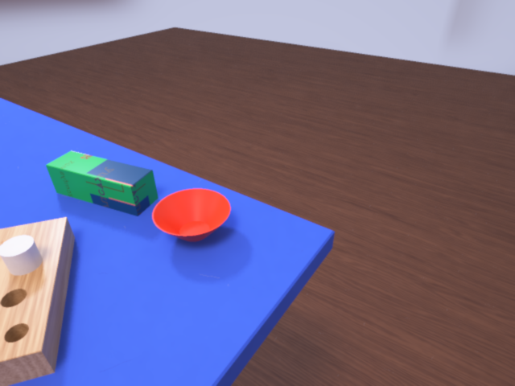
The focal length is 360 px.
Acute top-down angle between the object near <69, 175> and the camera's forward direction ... 67°
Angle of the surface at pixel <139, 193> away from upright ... 0°
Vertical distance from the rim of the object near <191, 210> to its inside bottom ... 29 mm
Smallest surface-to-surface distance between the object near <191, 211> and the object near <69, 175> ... 36 mm
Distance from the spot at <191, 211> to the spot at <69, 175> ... 161 mm
